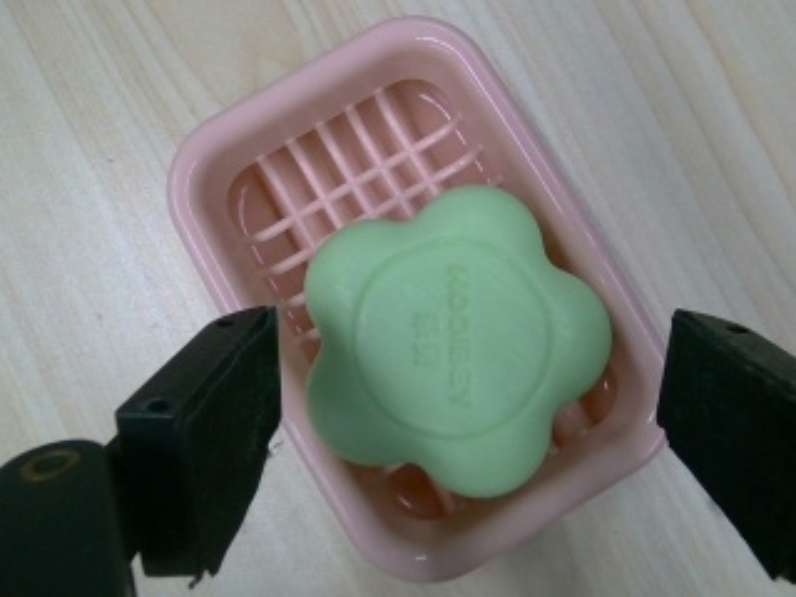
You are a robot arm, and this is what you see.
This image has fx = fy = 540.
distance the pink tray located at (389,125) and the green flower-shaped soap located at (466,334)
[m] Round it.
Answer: I get 0.07 m.
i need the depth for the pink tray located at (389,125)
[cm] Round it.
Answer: 15 cm.
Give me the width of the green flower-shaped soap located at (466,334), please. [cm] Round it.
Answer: Close to 6 cm.
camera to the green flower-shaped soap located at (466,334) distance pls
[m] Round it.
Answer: I'd estimate 0.11 m.
